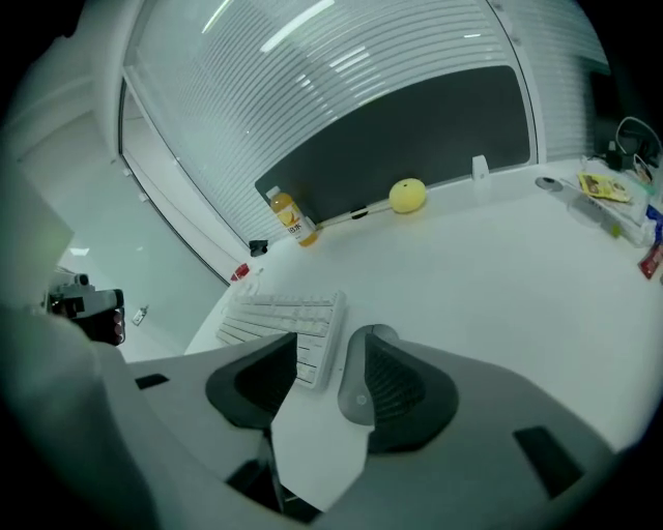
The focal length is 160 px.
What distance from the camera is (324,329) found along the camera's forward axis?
190mm

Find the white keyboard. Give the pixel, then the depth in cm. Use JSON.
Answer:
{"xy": [286, 310], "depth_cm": 25.2}

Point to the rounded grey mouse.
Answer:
(358,378)

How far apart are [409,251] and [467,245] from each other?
3.59 inches

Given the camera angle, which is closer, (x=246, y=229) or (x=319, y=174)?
(x=319, y=174)

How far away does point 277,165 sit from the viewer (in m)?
0.403

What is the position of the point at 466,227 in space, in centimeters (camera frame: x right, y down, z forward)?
(22.1, -5.7, 21.1)

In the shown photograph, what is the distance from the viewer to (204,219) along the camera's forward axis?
1.444 meters

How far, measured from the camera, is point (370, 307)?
8.38 inches

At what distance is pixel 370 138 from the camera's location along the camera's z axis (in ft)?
0.981

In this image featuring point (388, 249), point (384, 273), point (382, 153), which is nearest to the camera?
point (384, 273)

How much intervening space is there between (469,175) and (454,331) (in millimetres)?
372

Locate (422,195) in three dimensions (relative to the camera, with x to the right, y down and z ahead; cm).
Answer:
(18.0, -13.5, 28.1)

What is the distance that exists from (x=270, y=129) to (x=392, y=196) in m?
0.394

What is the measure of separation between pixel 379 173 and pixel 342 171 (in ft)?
0.315

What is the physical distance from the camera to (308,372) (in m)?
0.163

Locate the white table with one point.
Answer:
[498,278]

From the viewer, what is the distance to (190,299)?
105.6 cm

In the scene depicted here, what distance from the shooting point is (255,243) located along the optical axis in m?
0.644

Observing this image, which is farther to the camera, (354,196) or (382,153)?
(354,196)
